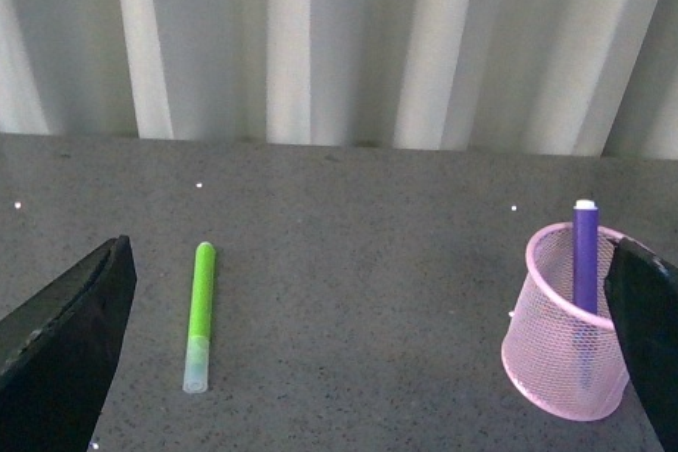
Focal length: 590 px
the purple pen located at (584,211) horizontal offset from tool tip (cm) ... 17 to the right
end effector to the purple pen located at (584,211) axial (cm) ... 23
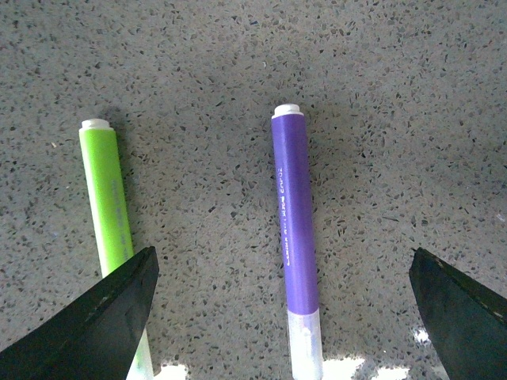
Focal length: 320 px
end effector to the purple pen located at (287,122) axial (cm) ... 6
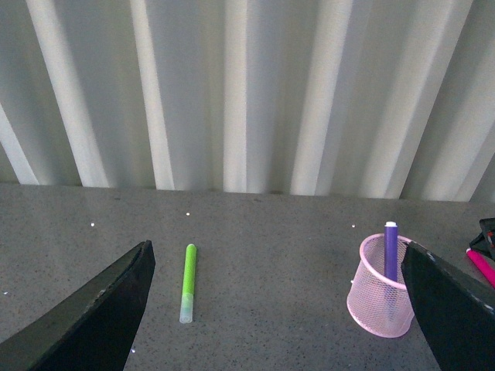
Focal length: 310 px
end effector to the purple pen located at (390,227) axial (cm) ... 23
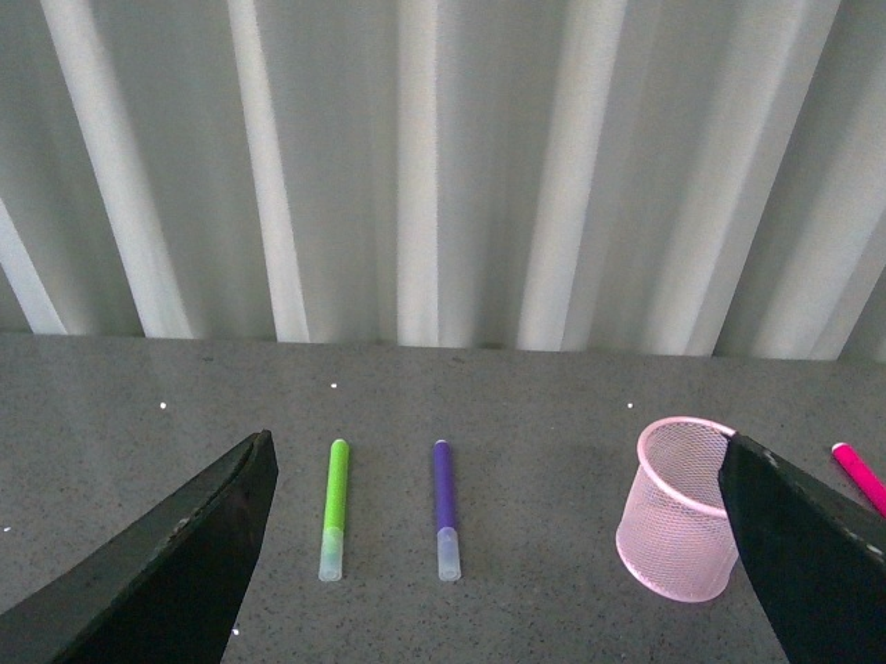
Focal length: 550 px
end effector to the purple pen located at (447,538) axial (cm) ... 20
